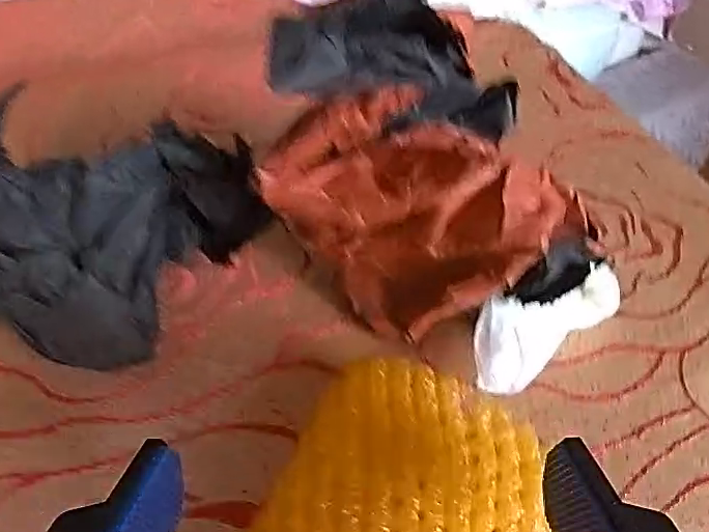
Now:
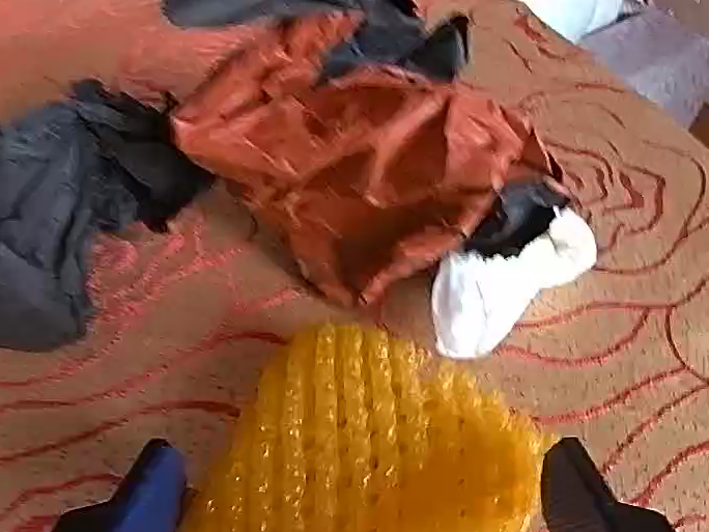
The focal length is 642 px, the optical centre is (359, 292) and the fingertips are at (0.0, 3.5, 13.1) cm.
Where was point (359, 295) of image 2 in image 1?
[405, 331]
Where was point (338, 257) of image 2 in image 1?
[386, 295]
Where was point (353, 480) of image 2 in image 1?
[403, 499]
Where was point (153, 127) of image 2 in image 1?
[224, 168]
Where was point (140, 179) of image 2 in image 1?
[204, 214]
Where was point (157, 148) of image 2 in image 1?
[225, 188]
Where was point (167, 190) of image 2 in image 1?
[227, 224]
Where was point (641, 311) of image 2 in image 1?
[657, 353]
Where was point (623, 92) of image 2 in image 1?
[645, 141]
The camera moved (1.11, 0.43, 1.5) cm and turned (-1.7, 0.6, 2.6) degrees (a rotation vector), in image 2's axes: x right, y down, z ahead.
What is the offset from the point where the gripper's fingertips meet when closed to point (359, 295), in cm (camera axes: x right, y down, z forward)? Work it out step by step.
Match in image 1: (405, 331)
Lens distortion: small
With the camera's turn undone = (405, 331) rotated by (1.7, -0.6, -2.6) degrees = (399, 310)
Disparity in x = 399 - 359 = 40 px
Pixels from centre = 399 - 359 = 40 px
Depth = (focal length · move right - pixels from centre · move ahead) / disparity = (642 · 1.11 - 40 · 1.5) / 40 = (712.62 - 60) / 40 = 652.62 / 40 = 16.3 cm
Right of the camera = (x - centre x) · depth / focal length = (359 - 359) · 16.3 / 642 = 0.0 cm
Down from the camera = (y - centre y) · depth / focal length = (295 - 292) · 16.3 / 642 = 0.1 cm
From the fingertips = (right, down, depth) - fingertips = (0.0, 0.1, 16.3) - (0.0, 3.5, 13.1) = (0.0, -3.4, 3.2) cm
Would closing now pinch that exact spot? no
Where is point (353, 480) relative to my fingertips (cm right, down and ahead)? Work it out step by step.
Match in image 1: (403, 499)
Lens distortion: small
With the camera's turn undone = (403, 499) rotated by (1.7, -0.6, -2.6) degrees = (405, 476)
Disparity in x = 405 - 353 = 52 px
Pixels from centre = 405 - 359 = 46 px
Depth = (focal length · move right - pixels from centre · move ahead) / disparity = (642 · 1.11 - 46 · 1.5) / 52 = (712.62 - 69) / 52 = 643.62 / 52 = 12.4 cm
Right of the camera = (x - centre x) · depth / focal length = (353 - 359) · 12.4 / 642 = -0.1 cm
Down from the camera = (y - centre y) · depth / focal length = (480 - 292) · 12.4 / 642 = 3.6 cm
From the fingertips = (right, down, depth) - fingertips = (-0.1, 3.6, 12.4) - (0.0, 3.5, 13.1) = (-0.1, 0.1, -0.7) cm
Would closing now pinch that exact spot? yes
